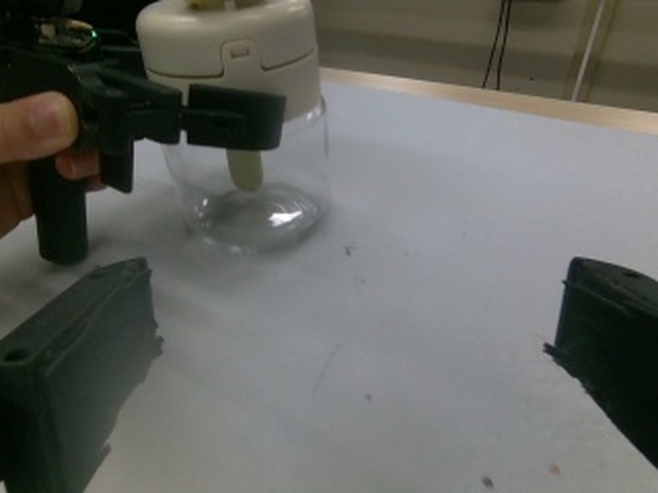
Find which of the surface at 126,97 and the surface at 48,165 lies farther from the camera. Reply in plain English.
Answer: Given the surface at 126,97 and the surface at 48,165, the farther one from the lens is the surface at 48,165.
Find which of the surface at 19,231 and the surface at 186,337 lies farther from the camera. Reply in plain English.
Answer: Given the surface at 19,231 and the surface at 186,337, the farther one from the lens is the surface at 19,231.
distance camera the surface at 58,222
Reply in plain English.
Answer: The surface at 58,222 lies at roughly 21.7 cm from the camera.
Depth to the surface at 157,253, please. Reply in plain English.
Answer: The surface at 157,253 has a depth from the camera of 23.8 cm.
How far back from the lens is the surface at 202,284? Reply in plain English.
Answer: In camera coordinates, the surface at 202,284 has a depth of 21.7 cm.
